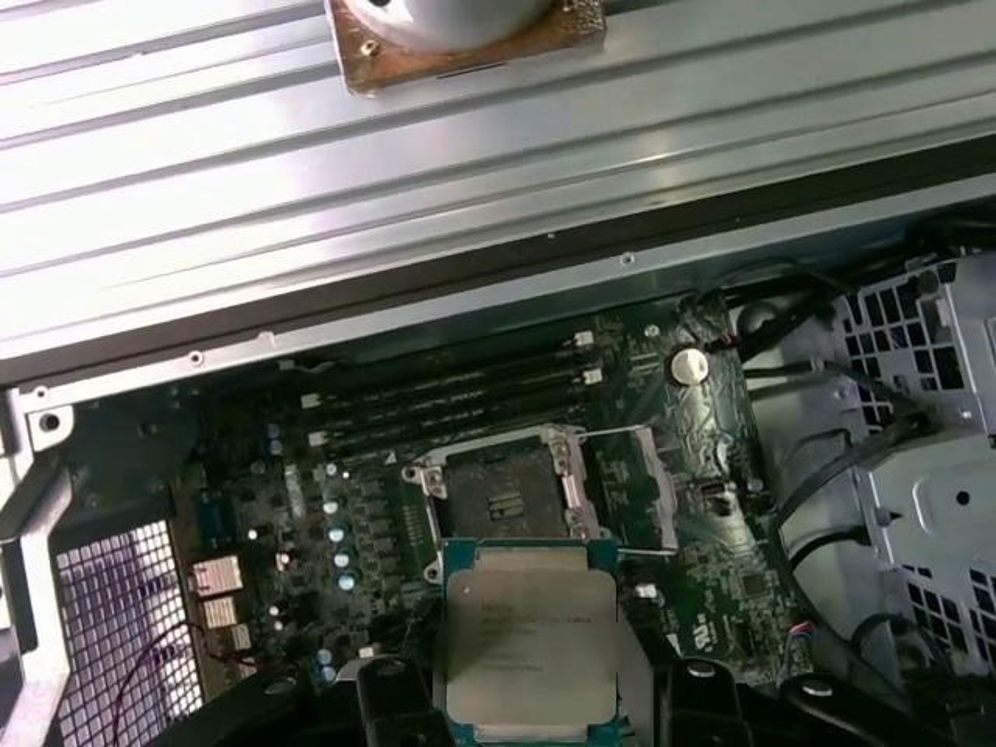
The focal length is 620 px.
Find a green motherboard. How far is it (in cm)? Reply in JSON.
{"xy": [344, 458], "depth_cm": 33.6}
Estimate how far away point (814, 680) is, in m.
0.105
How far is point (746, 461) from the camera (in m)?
0.335
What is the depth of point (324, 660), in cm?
32.4
